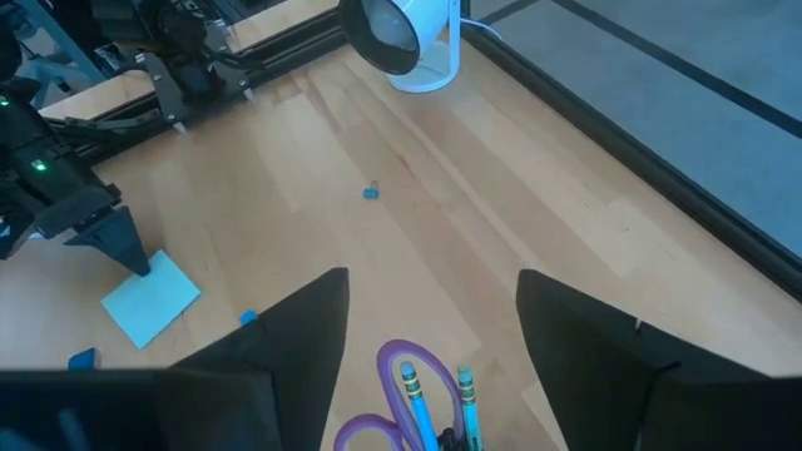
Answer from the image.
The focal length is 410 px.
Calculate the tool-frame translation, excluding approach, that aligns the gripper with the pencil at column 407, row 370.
7 mm to the left / 88 mm down

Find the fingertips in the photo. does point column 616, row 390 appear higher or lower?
lower

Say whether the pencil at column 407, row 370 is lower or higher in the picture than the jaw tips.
lower

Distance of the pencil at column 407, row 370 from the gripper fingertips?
approximately 115 mm

